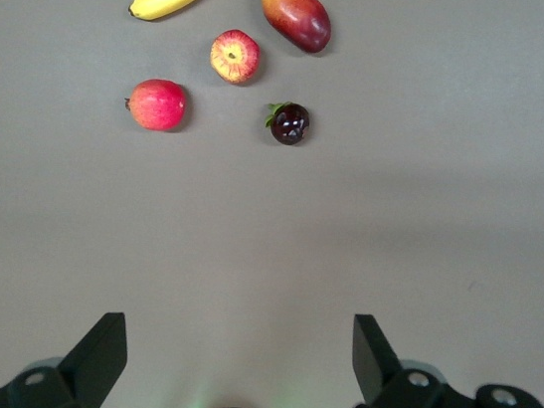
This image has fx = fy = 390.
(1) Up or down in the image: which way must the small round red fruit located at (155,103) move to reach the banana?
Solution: up
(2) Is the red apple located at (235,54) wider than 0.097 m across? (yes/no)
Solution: no
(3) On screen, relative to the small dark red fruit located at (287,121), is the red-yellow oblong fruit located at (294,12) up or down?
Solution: up
